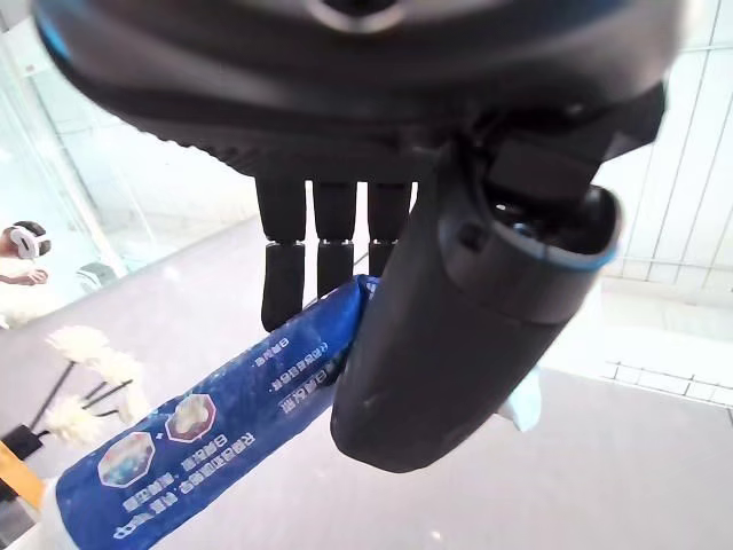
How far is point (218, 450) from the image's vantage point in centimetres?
9.8

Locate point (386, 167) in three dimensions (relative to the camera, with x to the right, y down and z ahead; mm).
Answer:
(5, -29, 83)

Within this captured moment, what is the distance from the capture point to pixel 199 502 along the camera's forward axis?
0.10 metres

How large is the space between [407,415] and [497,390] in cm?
2.0

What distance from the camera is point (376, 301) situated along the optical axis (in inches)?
2.95

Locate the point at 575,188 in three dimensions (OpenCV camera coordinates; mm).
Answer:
(31, -15, 52)

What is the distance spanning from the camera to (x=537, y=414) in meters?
0.09

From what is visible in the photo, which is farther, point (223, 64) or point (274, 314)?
point (274, 314)

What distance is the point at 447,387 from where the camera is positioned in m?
0.07

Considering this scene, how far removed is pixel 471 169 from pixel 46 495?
131 mm

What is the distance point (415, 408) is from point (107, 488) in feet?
0.28

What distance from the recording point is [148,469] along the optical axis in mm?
93

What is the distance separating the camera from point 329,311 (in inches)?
4.46

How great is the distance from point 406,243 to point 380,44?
3.0 centimetres

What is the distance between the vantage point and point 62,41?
1.71 inches

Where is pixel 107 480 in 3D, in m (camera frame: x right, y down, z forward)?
(-0.069, 0.051, 0.092)

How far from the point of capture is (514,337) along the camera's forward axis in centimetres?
5.9

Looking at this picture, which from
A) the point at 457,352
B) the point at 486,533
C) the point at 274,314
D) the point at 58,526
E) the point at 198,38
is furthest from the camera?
the point at 486,533

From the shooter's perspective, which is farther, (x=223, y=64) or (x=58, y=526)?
(x=58, y=526)

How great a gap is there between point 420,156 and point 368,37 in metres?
0.02

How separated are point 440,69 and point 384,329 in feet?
0.15

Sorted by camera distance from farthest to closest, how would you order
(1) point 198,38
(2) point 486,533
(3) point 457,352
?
(2) point 486,533 → (3) point 457,352 → (1) point 198,38

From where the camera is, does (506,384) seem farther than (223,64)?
Yes
